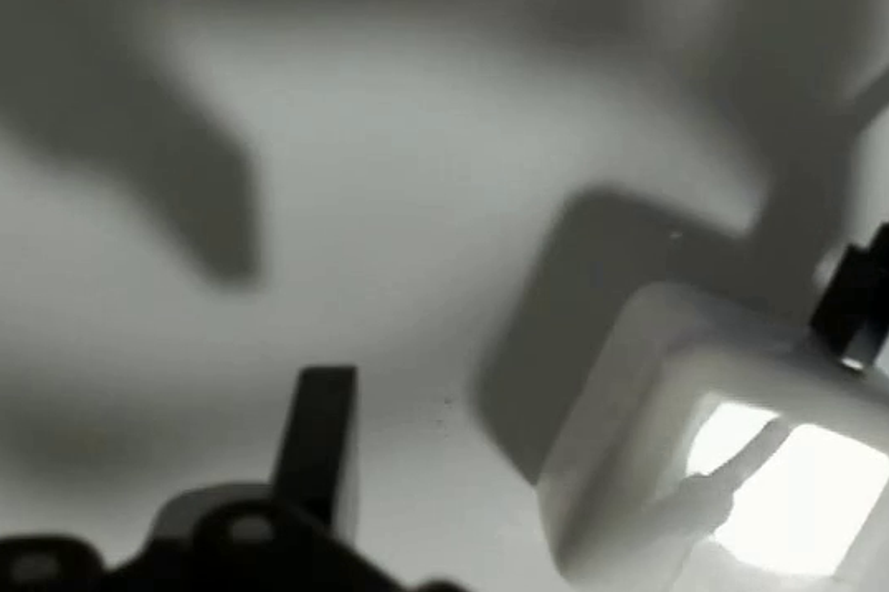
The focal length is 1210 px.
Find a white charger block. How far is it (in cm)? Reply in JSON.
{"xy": [739, 445], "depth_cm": 16.8}
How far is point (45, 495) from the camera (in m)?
0.203
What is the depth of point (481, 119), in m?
0.185
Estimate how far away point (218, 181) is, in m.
0.186
